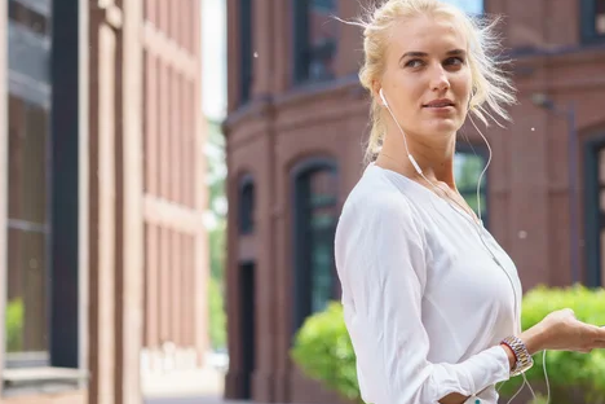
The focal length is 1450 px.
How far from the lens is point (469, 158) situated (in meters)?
31.3

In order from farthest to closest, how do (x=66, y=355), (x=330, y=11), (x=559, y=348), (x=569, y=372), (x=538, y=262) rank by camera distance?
(x=330, y=11) → (x=538, y=262) → (x=569, y=372) → (x=66, y=355) → (x=559, y=348)

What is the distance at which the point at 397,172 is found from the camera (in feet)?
9.78

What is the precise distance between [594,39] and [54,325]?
734 inches

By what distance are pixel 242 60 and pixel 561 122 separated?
10442 millimetres

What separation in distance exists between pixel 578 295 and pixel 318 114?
15.9 meters

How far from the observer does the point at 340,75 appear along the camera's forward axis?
109 feet

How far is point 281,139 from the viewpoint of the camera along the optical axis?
1377 inches

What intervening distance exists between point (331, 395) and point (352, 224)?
3024cm

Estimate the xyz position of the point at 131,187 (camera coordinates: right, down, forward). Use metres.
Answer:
(-1.86, -0.16, 15.73)

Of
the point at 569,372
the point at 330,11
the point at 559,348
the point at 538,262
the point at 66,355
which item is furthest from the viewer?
the point at 330,11

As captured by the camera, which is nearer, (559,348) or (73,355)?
(559,348)

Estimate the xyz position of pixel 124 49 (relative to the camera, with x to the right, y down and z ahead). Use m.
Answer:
(-1.92, -1.64, 15.63)

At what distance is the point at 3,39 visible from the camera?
1207 centimetres

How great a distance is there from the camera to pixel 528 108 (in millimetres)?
30139

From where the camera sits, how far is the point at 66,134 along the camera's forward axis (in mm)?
14472

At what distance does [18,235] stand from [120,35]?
264 centimetres

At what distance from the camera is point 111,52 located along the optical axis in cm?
1543

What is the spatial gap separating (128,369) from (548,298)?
632 centimetres

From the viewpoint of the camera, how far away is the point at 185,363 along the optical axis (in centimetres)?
6354

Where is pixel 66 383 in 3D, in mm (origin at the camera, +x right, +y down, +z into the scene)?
(-2256, 1737, 13807)

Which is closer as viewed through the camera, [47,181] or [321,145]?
[47,181]

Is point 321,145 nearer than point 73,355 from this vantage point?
No
